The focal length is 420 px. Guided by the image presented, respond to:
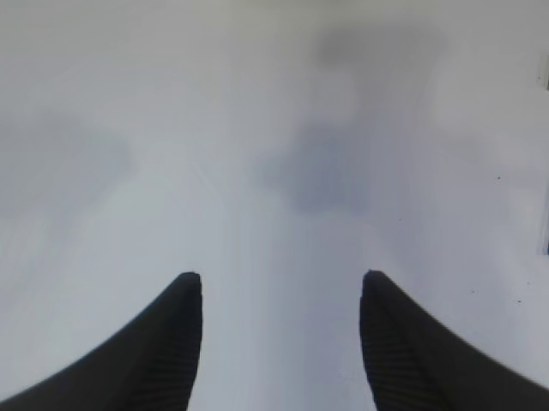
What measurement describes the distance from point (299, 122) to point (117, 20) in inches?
5.91

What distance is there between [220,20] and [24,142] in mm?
163

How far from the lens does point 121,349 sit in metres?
0.080

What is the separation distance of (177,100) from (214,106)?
0.027 m

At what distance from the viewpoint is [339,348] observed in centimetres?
30.9

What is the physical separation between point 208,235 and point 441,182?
186 millimetres

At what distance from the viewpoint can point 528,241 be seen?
0.344 m

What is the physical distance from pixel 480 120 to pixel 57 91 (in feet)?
1.058

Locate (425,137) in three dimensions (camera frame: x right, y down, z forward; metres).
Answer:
(0.119, -0.043, 0.337)

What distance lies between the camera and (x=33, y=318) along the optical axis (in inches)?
10.86

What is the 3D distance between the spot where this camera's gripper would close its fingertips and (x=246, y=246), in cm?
18.6

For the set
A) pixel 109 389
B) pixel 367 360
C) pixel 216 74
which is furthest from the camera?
pixel 216 74

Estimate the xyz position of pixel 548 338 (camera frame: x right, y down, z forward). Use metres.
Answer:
(0.218, 0.118, 0.338)

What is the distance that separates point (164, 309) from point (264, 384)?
0.756ft

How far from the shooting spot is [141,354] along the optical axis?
3.06 inches

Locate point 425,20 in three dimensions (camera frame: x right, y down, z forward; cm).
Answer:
(12.3, -13.9, 34.8)

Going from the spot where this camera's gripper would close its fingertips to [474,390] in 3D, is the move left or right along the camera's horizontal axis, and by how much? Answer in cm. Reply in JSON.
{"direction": "right", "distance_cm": 2.9}

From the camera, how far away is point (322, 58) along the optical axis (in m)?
0.329

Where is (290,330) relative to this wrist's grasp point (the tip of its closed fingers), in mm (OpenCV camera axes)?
(9, 68, 184)

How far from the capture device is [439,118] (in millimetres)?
341

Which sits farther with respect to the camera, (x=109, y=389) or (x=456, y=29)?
(x=456, y=29)

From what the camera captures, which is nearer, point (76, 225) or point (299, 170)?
point (76, 225)

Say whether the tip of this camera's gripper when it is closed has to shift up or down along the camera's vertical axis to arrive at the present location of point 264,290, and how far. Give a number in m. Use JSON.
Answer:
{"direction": "down", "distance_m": 0.040}

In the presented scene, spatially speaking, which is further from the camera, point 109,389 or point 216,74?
point 216,74

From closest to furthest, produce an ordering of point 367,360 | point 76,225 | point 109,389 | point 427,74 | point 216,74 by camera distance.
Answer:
point 109,389 → point 367,360 → point 76,225 → point 216,74 → point 427,74

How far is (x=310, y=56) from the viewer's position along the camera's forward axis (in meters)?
0.328

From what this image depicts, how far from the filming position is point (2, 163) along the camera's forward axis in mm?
282
